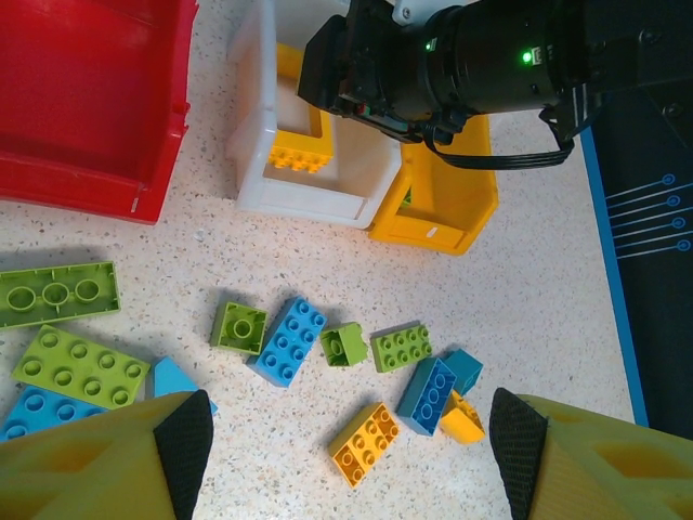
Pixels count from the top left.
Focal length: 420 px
L/R offset from the fingertips to the blue rectangular brick seen at (41, 408) - Left: 16.8 centimeters
the blue rectangular brick seen at (41, 408) depth along approach from the gripper tips - 9.3 centimeters
